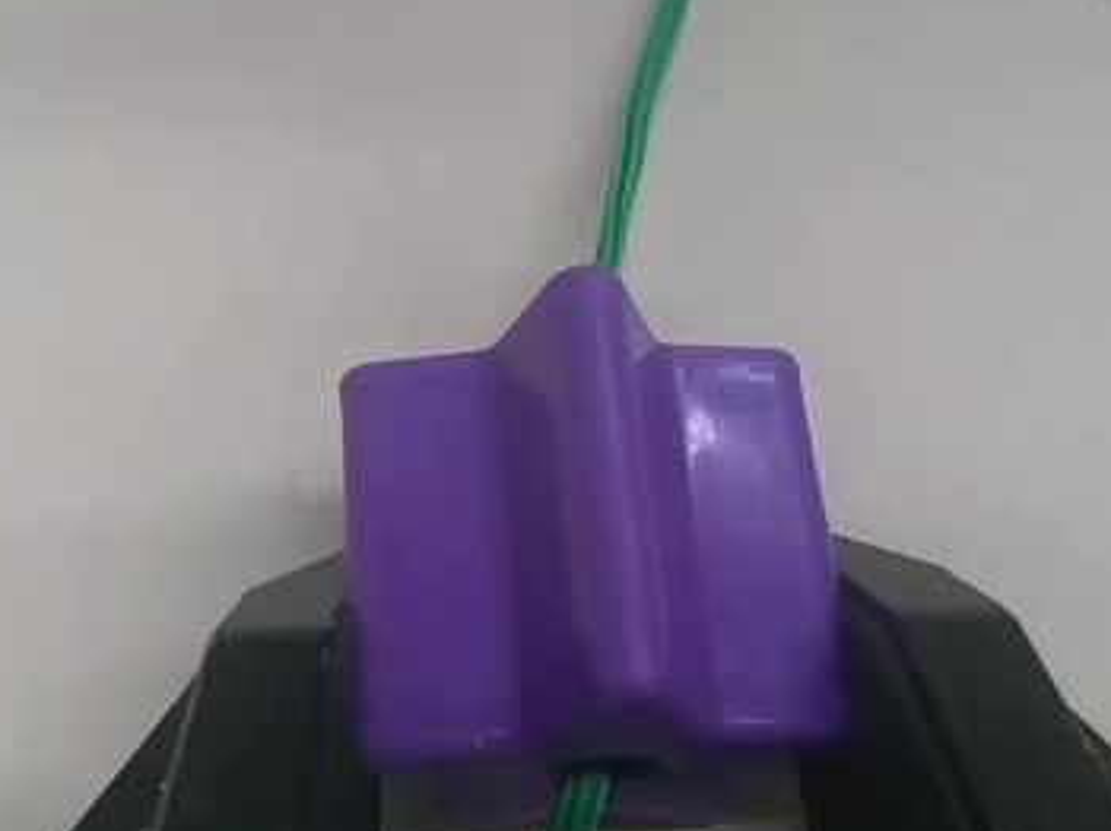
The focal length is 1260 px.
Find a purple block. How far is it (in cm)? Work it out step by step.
Position in the image: (592, 566)
Edge pixels: (577, 268), (599, 762)
Apparent size = sqrt((599 - 577)^2 + (762 - 268)^2) = 494 px
Actual size: about 3.1 cm
Depth = focal length * actual size / apparent size = 1260 * 3.1 / 494 = 7.9 cm
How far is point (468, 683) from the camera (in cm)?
7.7
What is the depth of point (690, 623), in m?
0.07
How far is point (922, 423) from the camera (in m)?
0.11
